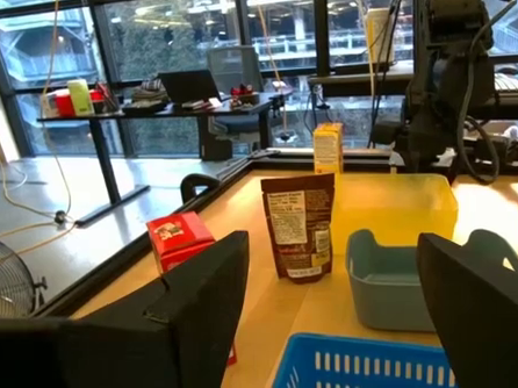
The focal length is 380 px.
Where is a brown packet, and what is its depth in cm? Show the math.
Pixel: (297, 196)
Edge pixels: (270, 232), (329, 227)
Span in the image = sqrt((329 - 270)^2 + (232 - 227)^2) = 59 px
True span: about 6.5 cm
Distance from the camera = focal length * true span / span in the image = 380 * 6.5 / 59 = 41.9 cm
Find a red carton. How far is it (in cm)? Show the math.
Pixel: (181, 237)
Edge pixels: (154, 247), (207, 230)
Span in the image = sqrt((207 - 154)^2 + (247 - 230)^2) = 56 px
True span: about 4.1 cm
Distance from the camera = focal length * true span / span in the image = 380 * 4.1 / 56 = 27.8 cm
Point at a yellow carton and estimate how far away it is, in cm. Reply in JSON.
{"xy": [329, 133], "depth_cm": 59.6}
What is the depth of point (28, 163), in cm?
430.1
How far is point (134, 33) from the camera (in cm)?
349.4
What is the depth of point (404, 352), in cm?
25.3
